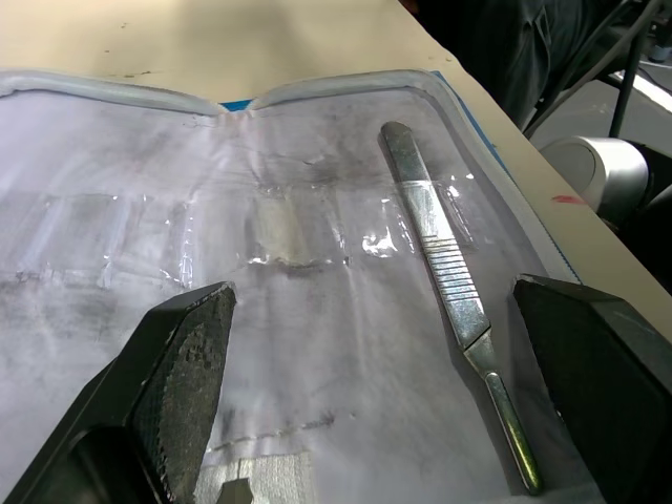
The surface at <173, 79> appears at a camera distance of 17 centimetres.
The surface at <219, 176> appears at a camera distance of 13 centimetres.
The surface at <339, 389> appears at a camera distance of 9 centimetres.
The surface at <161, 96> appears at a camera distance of 15 centimetres.
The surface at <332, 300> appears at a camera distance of 10 centimetres.
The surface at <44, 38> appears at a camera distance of 20 centimetres.
